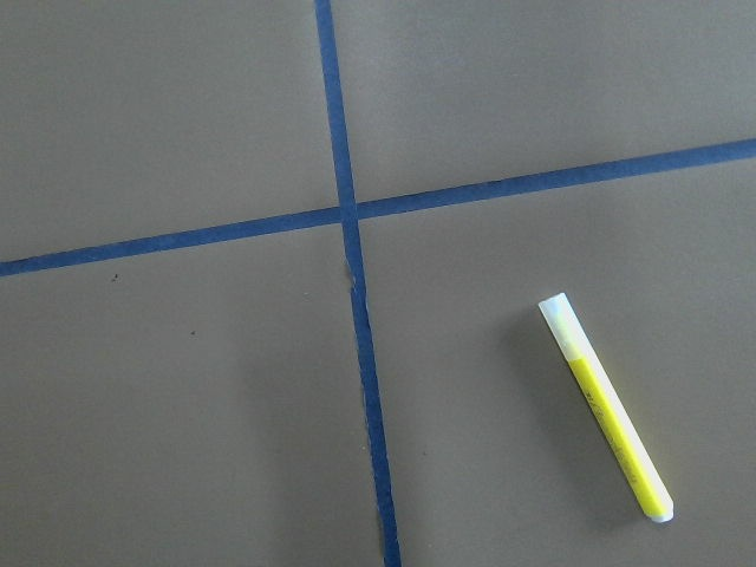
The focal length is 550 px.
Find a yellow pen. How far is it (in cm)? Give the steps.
Location: (652, 495)
Endpoints: (549, 297), (666, 521)
Size in the image = √((666 - 549)² + (521 - 297)²) = 253 px
Real size ≈ 13.4 cm
Distance from the camera = focal length · real size / size in the image = 550 · 13.4 / 253 = 29.1 cm
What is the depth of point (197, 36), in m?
0.352
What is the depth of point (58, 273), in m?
0.363
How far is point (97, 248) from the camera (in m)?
0.359
